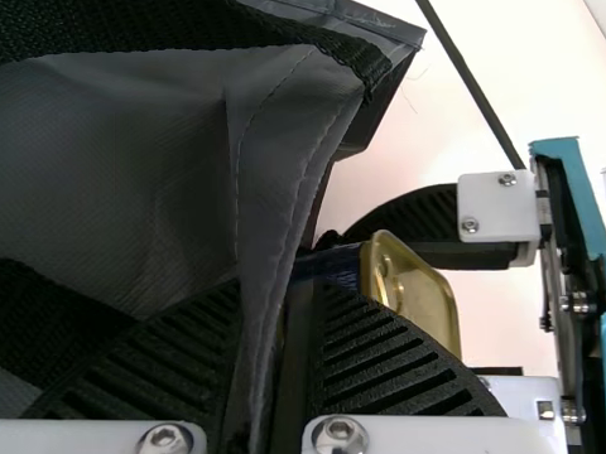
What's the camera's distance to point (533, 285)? ~43 centimetres
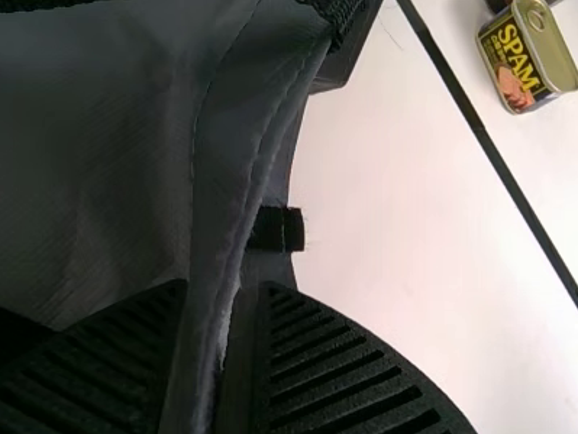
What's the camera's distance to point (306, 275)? ~35 centimetres
